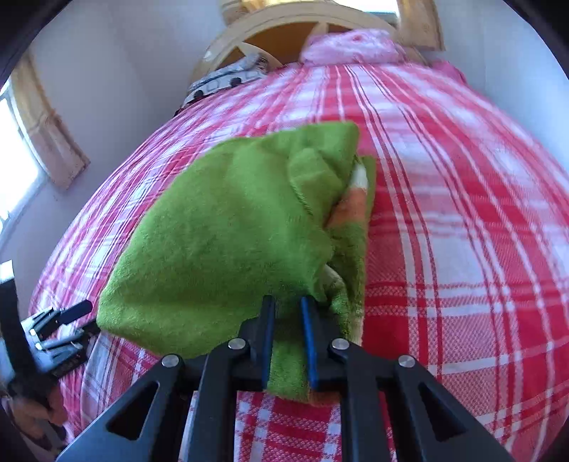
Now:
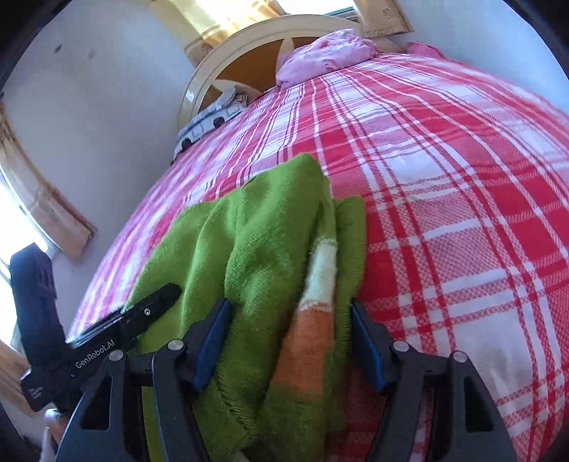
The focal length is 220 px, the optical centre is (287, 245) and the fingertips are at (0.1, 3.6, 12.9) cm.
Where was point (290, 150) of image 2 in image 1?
[318, 119]
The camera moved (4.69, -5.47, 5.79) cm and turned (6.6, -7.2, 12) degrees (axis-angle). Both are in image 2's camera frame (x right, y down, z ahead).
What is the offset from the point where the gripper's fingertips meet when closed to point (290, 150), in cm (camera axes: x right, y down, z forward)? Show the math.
Match in image 1: (318, 119)
Lens distortion: large, but it has little effect on this depth
With the camera's turn undone = (318, 119) rotated by (-6.6, 7.2, -12) degrees = (320, 142)
Disparity in x = 320 - 290 = 30 px
Pixels from centre = 320 - 287 = 33 px
Depth = (focal length · move right - pixels from centre · move ahead) / disparity = (220 · 4.69 - 33 · 5.79) / 30 = (1031.8 - 191.07) / 30 = 840.73 / 30 = 28.0 cm
Right of the camera ≈ 0.4 cm
Down from the camera ≈ -13.0 cm
From the fingertips = (right, down, depth) - fingertips = (0.4, -13.0, 28.0) - (0.1, 3.6, 12.9) = (0.3, -16.6, 15.1) cm
Between the fingers? no
